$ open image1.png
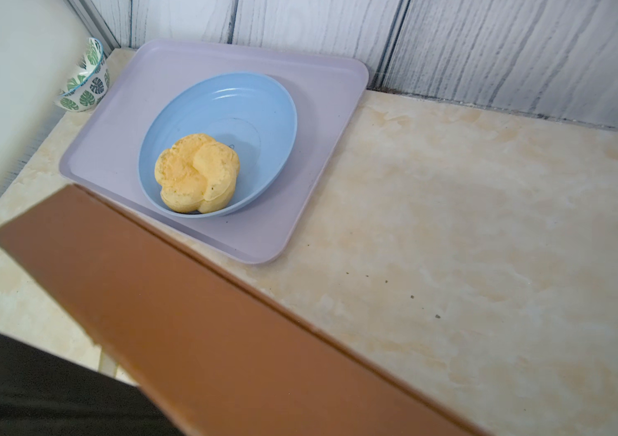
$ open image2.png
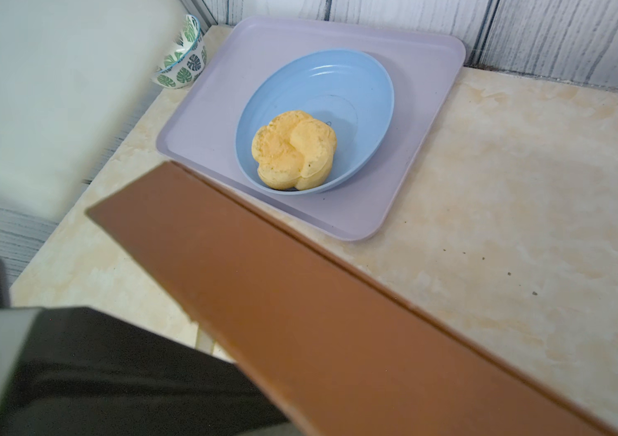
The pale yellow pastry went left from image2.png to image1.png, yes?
Yes.
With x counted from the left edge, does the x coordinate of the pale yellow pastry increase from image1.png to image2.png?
Yes.
